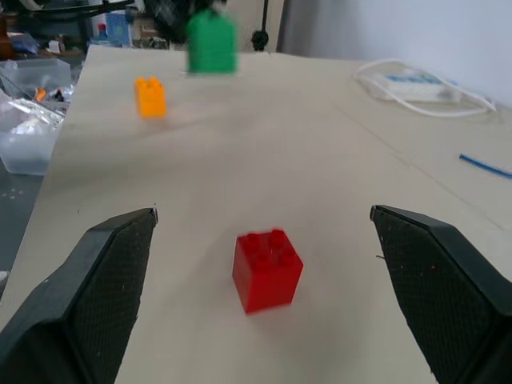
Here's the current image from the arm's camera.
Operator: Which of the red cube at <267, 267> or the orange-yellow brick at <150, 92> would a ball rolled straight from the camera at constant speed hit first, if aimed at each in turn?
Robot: the red cube
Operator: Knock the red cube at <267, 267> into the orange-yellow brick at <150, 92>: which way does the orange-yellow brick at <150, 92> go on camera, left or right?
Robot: left
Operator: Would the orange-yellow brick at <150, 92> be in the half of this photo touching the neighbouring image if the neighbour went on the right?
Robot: no
